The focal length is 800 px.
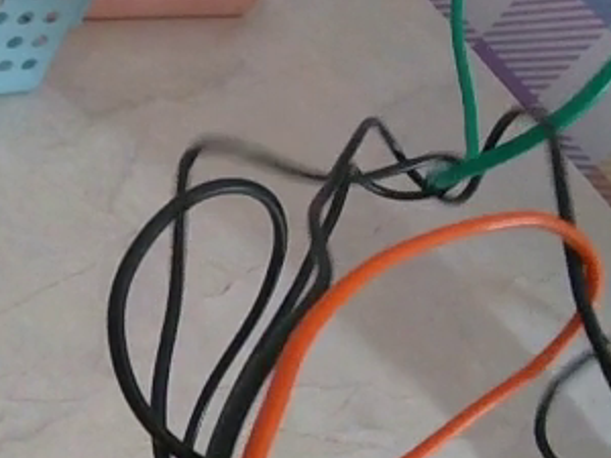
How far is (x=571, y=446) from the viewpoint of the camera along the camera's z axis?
48.2 centimetres

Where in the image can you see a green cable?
(461, 43)

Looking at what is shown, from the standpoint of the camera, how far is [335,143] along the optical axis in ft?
1.811

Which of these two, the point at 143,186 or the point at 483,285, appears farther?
the point at 483,285

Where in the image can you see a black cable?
(174, 285)

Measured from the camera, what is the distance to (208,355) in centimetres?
37.0

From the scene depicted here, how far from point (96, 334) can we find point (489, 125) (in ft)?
1.506

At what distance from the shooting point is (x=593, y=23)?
0.800 m

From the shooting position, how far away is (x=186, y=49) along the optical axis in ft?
1.728

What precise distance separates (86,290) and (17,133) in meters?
0.097

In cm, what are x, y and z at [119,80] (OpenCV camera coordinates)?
(-10.9, -8.7, 46.7)

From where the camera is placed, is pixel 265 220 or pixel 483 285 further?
pixel 483 285

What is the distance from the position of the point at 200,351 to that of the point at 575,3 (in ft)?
1.944

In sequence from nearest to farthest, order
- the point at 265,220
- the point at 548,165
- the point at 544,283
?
the point at 265,220 < the point at 544,283 < the point at 548,165

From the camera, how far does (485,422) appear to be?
0.452 meters

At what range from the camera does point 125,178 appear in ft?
1.364

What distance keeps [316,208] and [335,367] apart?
10.5cm

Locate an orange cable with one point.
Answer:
(416, 243)

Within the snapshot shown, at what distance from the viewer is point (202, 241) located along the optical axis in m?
0.418

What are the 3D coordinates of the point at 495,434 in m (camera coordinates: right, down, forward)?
(0.104, 0.114, 0.450)
